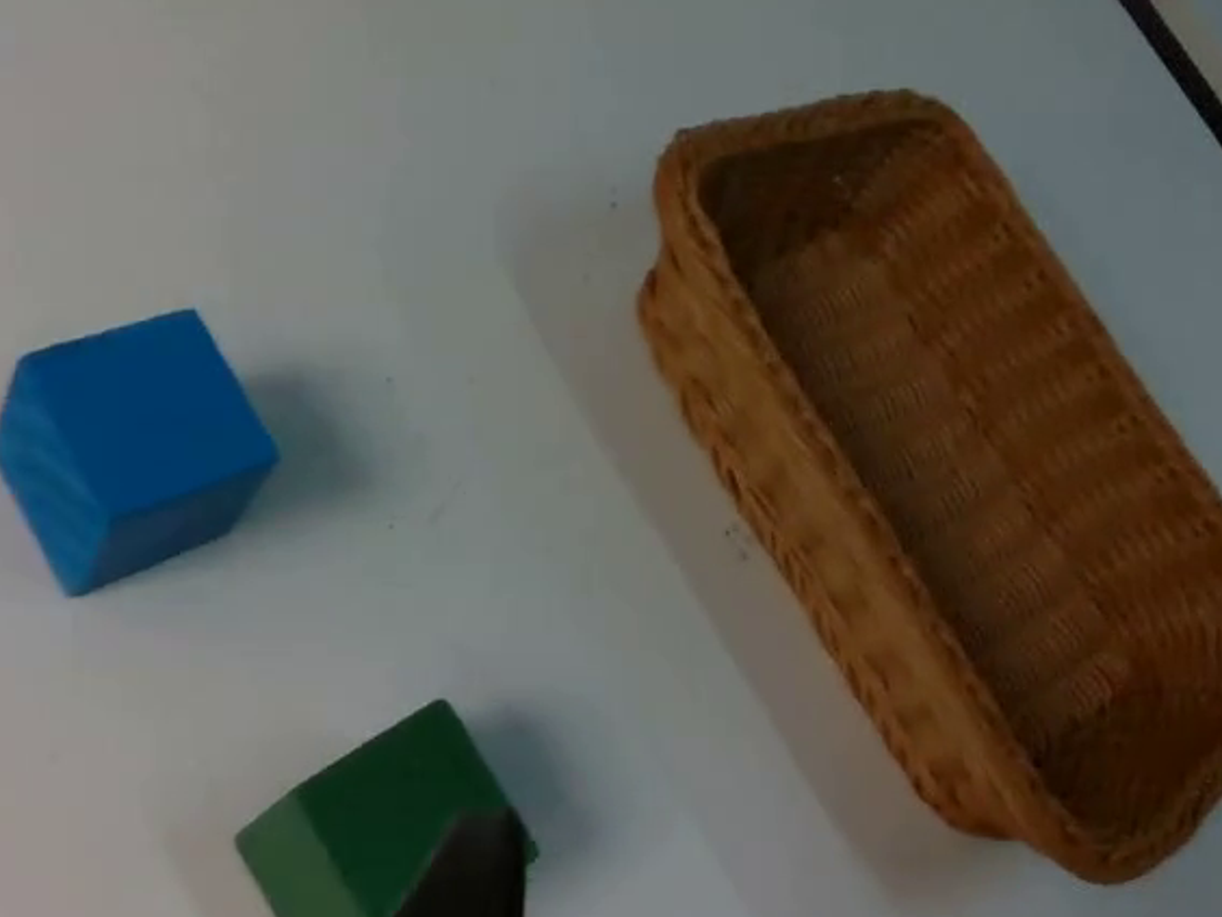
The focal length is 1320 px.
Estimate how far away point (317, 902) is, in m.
0.32
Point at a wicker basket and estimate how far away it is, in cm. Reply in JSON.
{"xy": [939, 454], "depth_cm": 56.2}
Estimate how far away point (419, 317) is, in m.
0.47
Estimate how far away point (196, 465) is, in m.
0.34
